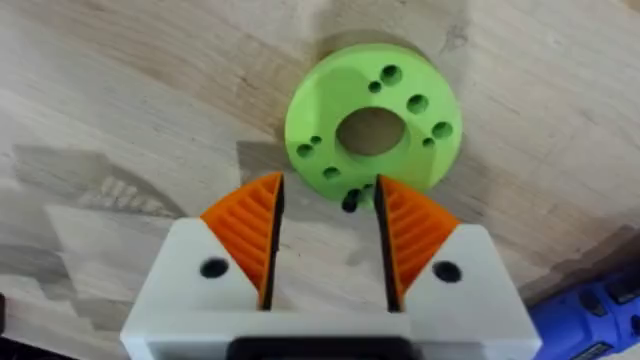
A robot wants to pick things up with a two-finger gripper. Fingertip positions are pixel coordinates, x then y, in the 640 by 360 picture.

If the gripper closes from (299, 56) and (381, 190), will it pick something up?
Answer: Yes

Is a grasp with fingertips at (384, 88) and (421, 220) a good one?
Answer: No

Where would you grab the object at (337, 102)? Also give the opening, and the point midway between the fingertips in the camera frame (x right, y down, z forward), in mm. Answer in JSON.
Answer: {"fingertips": [[332, 35], [386, 182]], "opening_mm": 87, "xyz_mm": [20, -30, 190]}

